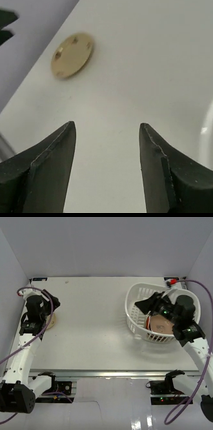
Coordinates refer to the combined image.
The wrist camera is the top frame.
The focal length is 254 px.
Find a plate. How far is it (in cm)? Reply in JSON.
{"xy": [73, 55], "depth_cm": 76.2}
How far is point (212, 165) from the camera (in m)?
0.29
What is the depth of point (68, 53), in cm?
78.0
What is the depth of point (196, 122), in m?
0.46
